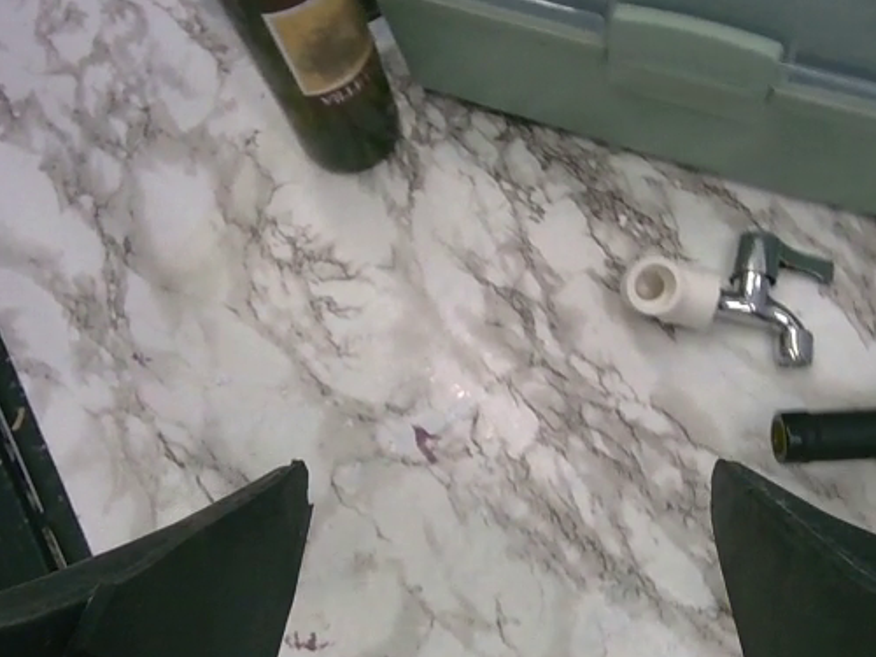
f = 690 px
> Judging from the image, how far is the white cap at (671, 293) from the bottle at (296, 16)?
0.251 meters
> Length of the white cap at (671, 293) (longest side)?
0.059 meters
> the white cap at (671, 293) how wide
0.033 meters
